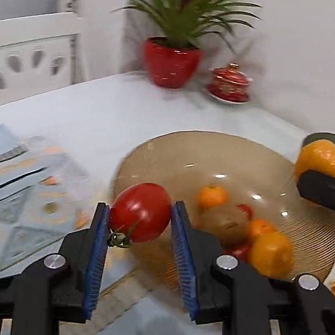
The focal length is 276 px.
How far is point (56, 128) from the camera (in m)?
0.488
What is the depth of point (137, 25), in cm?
72.6
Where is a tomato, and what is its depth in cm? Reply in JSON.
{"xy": [141, 217], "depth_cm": 10.5}
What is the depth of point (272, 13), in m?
0.576
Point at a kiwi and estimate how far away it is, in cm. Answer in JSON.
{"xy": [224, 223], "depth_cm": 27.7}
